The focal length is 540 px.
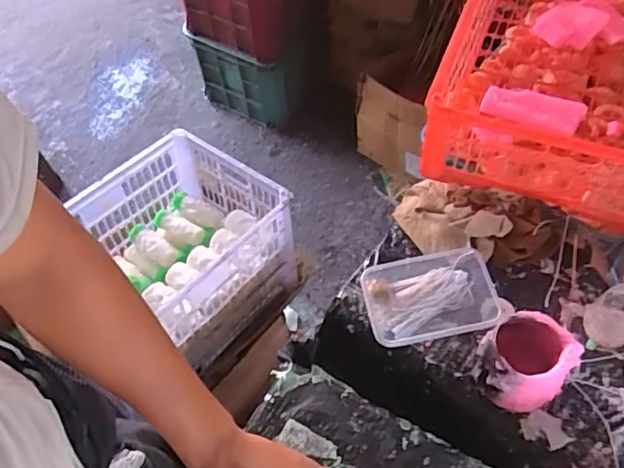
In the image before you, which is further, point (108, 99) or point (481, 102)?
point (108, 99)

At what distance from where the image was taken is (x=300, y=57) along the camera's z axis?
154.8 centimetres

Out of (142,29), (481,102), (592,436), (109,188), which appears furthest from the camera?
(142,29)

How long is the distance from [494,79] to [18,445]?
0.796 meters

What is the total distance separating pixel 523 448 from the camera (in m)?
0.634

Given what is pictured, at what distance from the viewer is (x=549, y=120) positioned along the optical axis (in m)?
0.763

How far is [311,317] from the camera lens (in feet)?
4.704

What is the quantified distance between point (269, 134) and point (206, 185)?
69.2 centimetres

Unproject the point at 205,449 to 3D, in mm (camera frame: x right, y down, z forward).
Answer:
(-96, 193, 485)

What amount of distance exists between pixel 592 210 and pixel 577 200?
0.086ft

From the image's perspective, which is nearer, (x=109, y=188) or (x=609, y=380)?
(x=609, y=380)

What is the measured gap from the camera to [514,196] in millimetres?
747

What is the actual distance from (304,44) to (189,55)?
21.82 inches

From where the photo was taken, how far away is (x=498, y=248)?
2.398 ft

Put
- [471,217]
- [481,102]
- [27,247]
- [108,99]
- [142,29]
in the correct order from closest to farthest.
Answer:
1. [27,247]
2. [471,217]
3. [481,102]
4. [108,99]
5. [142,29]

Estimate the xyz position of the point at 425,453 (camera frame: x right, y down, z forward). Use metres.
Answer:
(0.132, 0.255, 0.626)

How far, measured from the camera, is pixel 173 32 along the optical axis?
6.514 ft

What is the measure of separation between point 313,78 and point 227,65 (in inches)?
9.95

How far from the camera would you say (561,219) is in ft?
2.478

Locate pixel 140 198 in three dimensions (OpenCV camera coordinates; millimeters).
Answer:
(-318, -65, 1003)

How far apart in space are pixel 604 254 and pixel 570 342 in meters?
0.227

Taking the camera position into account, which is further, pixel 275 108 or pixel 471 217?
pixel 275 108

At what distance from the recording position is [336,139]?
1.655 metres
